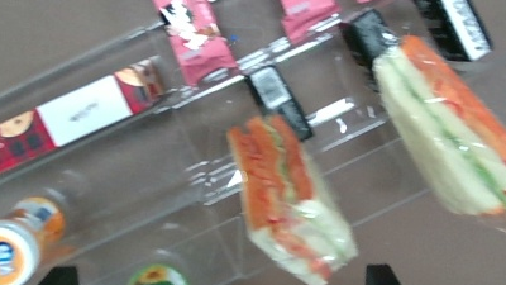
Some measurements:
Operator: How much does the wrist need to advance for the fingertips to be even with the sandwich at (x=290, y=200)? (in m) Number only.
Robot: 0.150
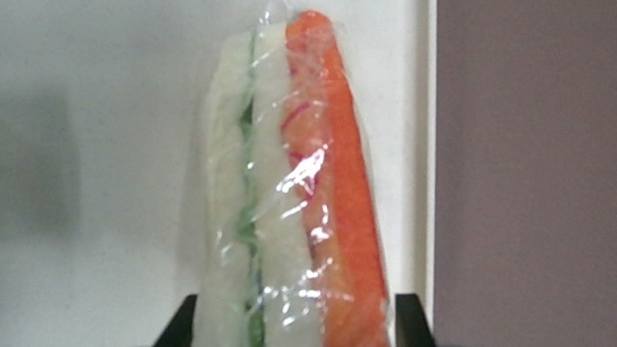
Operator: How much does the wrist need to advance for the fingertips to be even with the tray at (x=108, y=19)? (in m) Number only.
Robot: 0.043
